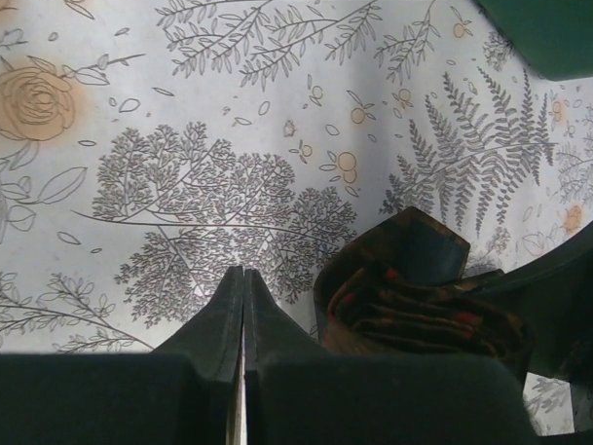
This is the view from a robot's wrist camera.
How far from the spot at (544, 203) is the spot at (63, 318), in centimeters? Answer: approx. 30.8 cm
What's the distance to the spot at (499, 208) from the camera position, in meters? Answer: approx. 0.283 m
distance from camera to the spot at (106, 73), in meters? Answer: approx. 0.153 m
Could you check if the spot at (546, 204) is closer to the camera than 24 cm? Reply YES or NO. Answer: NO
